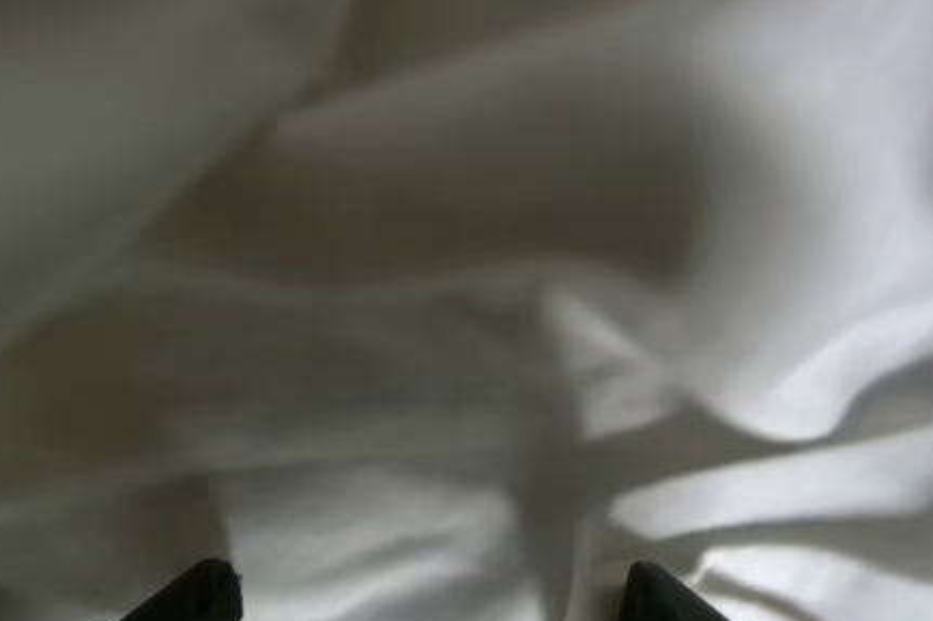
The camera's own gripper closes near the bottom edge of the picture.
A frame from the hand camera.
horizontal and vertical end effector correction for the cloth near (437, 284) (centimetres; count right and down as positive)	[0.3, -3.8]
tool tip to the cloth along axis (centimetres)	1.9
